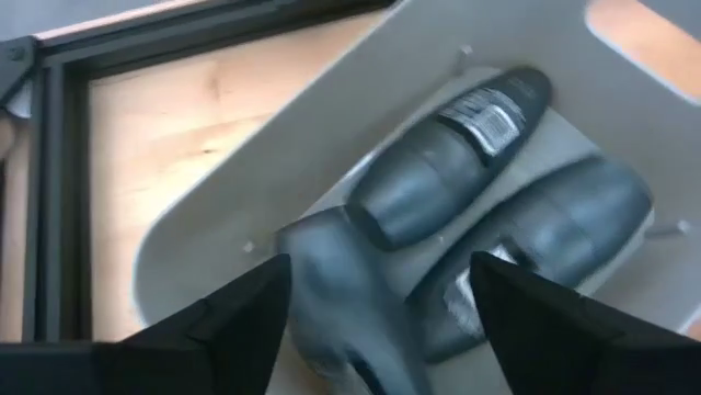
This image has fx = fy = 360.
[request] Assume the blurred dark grey pod at x=334, y=288 stays where it is. Does the gripper need to move right to align with it? Reply YES or NO.
[reply] NO.
[request] The bin at x=220, y=221 right of hand? Reply YES or NO.
[reply] NO.
[request] Judging by the image, which way, down or up, should the bin at x=220, y=221 go to reach the blurred dark grey pod at x=334, y=288?
[reply] down
[request] Does the gripper undershoot the bin at x=220, y=221 with its fingertips when it advances 0.3 inches in its pointing direction? Reply YES or NO.
[reply] YES.
[request] Is it true that advancing the gripper 0.9 inches would make its fingertips overshoot the blurred dark grey pod at x=334, y=288? Reply YES or NO.
[reply] YES.
